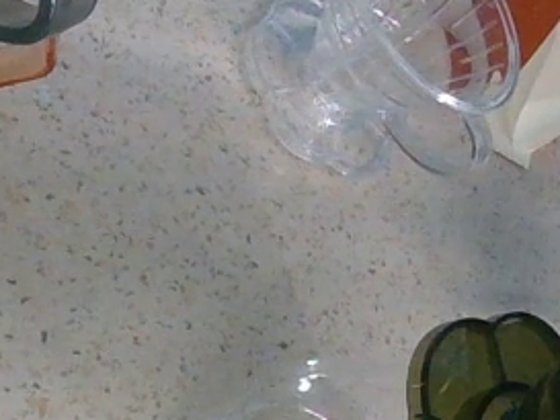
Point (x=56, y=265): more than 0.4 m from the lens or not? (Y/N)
N
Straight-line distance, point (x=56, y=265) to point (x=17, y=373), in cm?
approx. 4.3 cm
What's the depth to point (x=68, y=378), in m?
approx. 0.275 m
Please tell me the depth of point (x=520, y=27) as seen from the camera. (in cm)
approx. 47.7 cm
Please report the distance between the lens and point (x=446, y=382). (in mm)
approx. 220 mm
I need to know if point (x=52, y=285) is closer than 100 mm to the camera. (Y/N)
N
